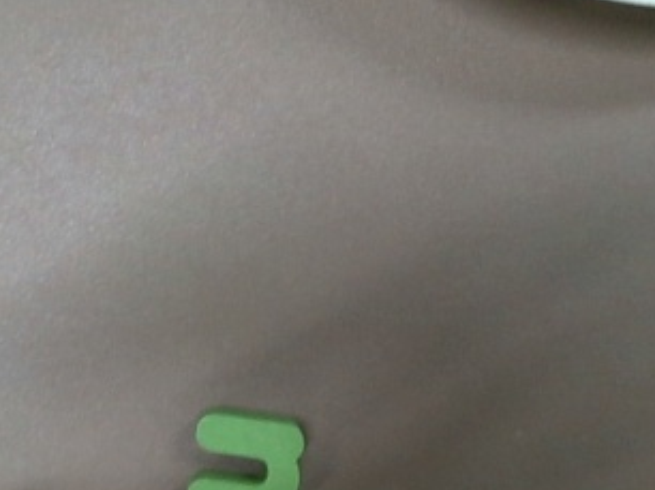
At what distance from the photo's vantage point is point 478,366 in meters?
0.195

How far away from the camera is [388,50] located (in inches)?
7.56

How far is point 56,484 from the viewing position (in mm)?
181

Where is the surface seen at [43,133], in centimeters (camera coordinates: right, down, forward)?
(-6.4, -2.5, 18.1)

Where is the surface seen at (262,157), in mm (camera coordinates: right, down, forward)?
(-15, -20, 188)

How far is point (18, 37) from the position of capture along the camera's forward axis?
7.08 inches

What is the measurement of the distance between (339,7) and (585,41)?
0.184ft

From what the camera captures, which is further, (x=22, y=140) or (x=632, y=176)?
(x=632, y=176)

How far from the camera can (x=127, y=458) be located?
0.601 feet

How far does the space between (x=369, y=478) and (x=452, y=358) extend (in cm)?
3.3

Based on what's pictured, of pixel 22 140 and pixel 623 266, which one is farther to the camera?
pixel 623 266

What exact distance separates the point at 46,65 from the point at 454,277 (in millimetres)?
104

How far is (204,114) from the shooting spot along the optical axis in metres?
0.186

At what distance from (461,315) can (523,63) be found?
0.192ft

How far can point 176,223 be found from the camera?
0.185 meters

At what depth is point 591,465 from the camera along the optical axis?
7.83 inches

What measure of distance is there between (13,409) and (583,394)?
0.426 feet

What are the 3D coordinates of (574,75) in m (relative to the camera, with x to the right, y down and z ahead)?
(0.055, -0.038, 0.198)

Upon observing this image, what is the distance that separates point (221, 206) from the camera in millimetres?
186

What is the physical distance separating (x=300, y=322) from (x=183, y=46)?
6.8 cm
